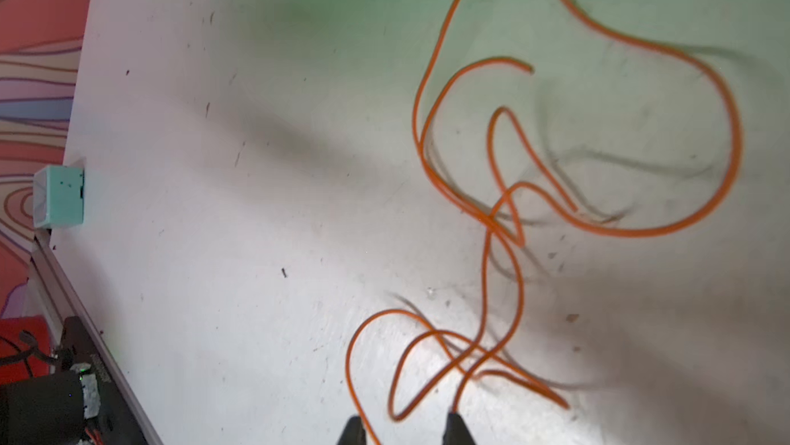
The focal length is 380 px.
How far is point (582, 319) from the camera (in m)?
0.127
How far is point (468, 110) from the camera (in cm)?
15.6
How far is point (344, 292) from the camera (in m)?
0.191
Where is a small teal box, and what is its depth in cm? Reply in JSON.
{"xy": [61, 181], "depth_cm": 41.6}
